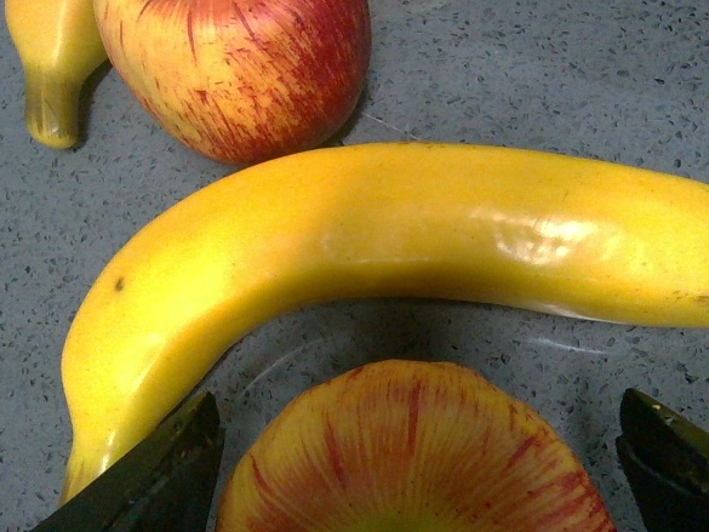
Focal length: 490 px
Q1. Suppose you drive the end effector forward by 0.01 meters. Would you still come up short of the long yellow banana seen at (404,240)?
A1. Yes.

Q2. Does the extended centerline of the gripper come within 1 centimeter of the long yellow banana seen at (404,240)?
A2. No.

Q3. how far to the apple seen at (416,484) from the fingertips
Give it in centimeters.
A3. 3.3

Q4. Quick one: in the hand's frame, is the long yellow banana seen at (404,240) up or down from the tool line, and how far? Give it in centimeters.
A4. up 2.2

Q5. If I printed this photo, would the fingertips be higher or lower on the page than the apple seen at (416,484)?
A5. Higher.

